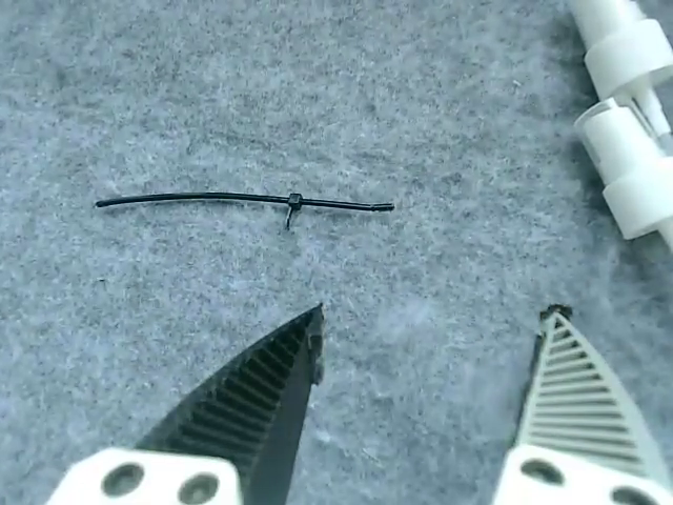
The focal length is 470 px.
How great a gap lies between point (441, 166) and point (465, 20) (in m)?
0.057

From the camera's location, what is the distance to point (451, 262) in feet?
0.517

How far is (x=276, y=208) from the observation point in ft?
0.558

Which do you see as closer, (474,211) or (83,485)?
(83,485)

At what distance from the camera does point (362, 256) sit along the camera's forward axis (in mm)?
162

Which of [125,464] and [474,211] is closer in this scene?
[125,464]

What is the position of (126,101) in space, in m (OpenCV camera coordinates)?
(-0.082, -0.059, 0.187)

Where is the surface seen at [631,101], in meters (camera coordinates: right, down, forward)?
(0.092, -0.047, 0.147)

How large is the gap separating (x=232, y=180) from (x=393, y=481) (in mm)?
115

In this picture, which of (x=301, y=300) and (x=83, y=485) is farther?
(x=301, y=300)

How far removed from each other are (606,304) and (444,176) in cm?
6.5

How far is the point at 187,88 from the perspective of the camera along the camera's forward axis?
185mm

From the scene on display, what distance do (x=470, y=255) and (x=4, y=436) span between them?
17.5 centimetres

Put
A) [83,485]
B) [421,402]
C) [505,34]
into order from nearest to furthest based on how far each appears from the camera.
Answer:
[83,485] → [421,402] → [505,34]

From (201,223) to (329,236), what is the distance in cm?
4.8

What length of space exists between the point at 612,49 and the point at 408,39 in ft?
0.221

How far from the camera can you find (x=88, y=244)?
6.99 inches

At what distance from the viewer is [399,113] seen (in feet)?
0.560

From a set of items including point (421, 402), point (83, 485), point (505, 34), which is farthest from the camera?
point (505, 34)

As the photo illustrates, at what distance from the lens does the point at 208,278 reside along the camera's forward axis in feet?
0.553

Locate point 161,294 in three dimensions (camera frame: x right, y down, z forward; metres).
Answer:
(-0.062, 0.015, 0.170)

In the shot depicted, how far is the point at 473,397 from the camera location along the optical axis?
0.487 feet

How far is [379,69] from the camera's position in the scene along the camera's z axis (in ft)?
0.575
